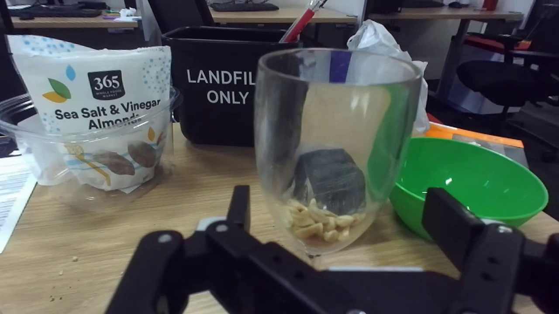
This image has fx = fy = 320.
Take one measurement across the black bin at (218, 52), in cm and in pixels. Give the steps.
Real size ≈ 19.2 cm
Opposite edges: (225, 145), (230, 28)
Size in pixels = sqrt((230 - 225)^2 + (145 - 28)^2) = 117 px
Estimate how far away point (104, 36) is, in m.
1.755
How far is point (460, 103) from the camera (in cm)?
292.2
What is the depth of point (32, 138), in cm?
33.3
